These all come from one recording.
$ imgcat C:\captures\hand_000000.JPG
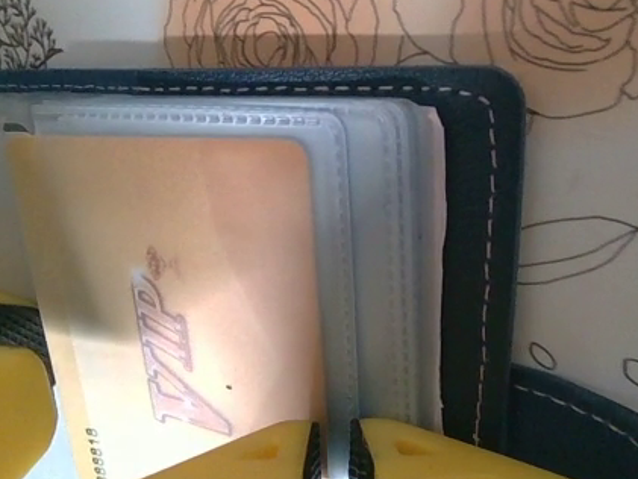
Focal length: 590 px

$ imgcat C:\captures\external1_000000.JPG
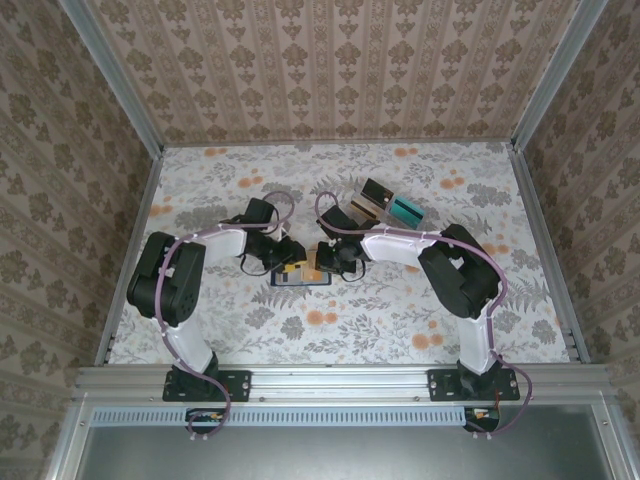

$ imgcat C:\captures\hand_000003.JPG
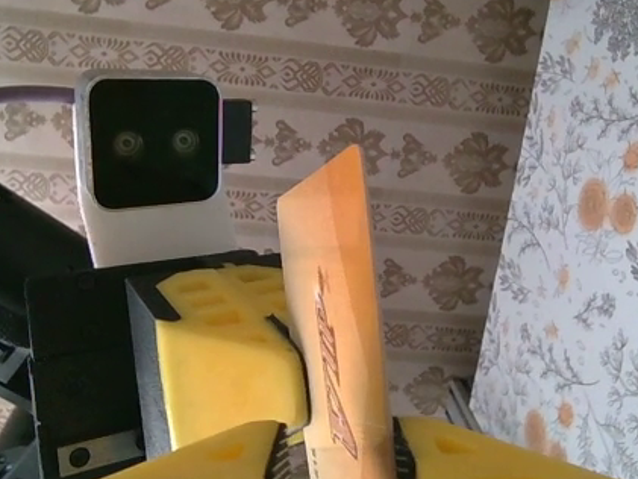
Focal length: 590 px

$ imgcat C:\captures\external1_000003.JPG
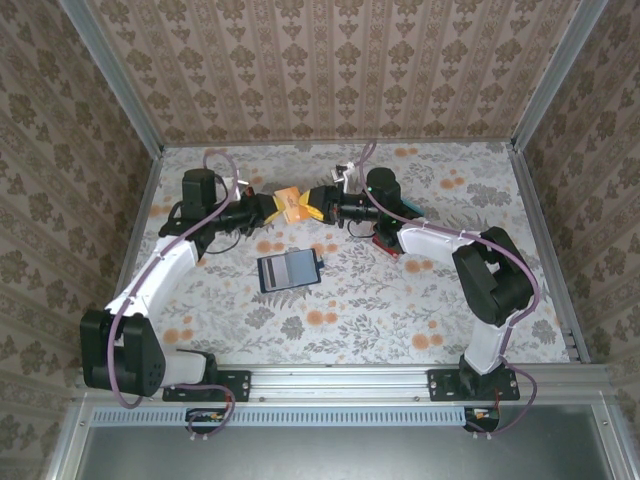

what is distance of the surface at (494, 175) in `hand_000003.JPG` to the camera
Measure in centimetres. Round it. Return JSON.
{"estimate_cm": 64}
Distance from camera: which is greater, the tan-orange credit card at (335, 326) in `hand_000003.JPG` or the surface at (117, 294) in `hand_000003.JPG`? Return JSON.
{"estimate": "surface at (117, 294) in `hand_000003.JPG`"}
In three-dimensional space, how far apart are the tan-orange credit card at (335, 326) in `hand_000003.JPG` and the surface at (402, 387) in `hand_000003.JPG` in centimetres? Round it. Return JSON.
{"estimate_cm": 64}
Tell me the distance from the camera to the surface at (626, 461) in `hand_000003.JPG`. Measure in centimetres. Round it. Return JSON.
{"estimate_cm": 38}
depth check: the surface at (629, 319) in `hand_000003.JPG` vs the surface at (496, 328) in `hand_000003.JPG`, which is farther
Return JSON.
{"estimate": "surface at (496, 328) in `hand_000003.JPG`"}
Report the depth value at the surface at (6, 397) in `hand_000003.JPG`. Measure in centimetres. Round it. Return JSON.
{"estimate_cm": 26}
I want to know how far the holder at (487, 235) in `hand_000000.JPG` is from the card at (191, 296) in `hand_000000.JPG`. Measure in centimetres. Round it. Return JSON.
{"estimate_cm": 5}
